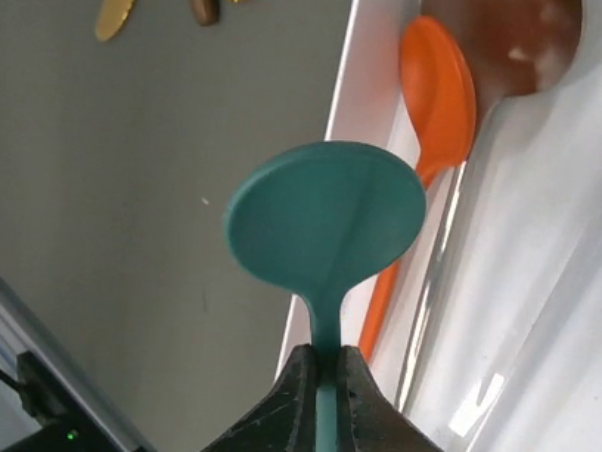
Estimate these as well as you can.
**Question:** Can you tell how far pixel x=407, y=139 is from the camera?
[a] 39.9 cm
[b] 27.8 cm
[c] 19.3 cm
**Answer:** [c]

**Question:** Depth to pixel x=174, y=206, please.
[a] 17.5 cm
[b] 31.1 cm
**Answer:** [b]

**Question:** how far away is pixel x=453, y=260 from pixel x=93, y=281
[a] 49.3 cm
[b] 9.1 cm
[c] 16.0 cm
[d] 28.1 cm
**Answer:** [d]

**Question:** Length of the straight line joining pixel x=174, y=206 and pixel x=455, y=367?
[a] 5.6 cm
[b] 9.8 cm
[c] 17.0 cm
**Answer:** [c]

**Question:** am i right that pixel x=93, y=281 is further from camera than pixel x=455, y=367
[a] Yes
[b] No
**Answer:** [a]

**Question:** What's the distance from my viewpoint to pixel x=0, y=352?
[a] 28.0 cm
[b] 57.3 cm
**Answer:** [b]

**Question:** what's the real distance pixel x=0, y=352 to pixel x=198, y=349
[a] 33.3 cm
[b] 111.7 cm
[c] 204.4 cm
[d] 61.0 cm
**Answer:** [a]

